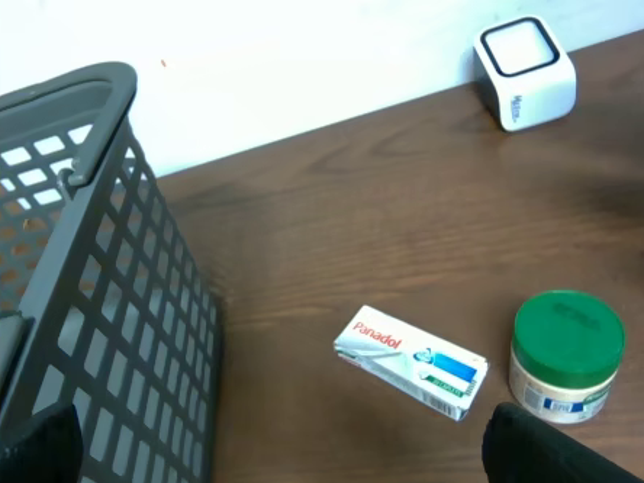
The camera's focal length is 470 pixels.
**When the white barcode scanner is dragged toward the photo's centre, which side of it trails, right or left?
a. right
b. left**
a

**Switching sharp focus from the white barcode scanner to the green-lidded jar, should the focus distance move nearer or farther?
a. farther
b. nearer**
b

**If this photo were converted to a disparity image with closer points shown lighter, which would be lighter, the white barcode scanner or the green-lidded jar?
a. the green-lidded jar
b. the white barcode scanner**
a

